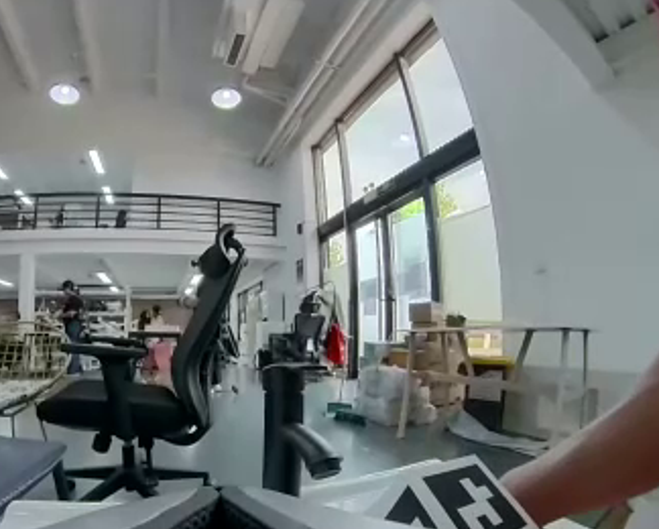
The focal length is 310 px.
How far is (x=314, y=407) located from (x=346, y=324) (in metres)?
2.319

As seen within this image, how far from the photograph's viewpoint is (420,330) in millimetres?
2284

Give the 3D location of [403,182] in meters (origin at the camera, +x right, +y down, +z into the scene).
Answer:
(0.973, -1.063, 4.262)

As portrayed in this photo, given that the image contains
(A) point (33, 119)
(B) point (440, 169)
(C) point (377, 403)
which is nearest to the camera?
(C) point (377, 403)

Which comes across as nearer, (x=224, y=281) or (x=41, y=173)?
(x=224, y=281)

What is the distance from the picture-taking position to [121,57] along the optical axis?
4564mm

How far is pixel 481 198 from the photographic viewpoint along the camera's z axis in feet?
11.371

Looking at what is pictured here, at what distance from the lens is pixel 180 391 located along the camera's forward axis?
850mm

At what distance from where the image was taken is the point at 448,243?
3800 mm

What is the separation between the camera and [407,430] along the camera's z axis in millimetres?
2377

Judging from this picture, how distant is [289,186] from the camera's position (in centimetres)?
670.4

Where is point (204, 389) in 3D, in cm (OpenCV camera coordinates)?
(-42.0, 43.4, 95.3)

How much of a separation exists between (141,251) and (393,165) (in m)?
4.501

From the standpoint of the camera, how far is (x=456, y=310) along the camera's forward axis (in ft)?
11.765

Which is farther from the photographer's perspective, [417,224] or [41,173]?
[41,173]

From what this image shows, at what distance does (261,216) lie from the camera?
6.808 metres

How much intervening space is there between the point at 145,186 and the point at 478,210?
5602 mm

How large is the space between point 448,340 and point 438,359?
285mm

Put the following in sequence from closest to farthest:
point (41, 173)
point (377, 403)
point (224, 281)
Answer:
point (224, 281) → point (377, 403) → point (41, 173)

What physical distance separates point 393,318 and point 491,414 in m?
2.230

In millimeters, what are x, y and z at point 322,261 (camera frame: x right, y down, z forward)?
(-129, -61, 6153)

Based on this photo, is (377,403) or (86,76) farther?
(86,76)

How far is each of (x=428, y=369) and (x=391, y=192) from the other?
2.552 m
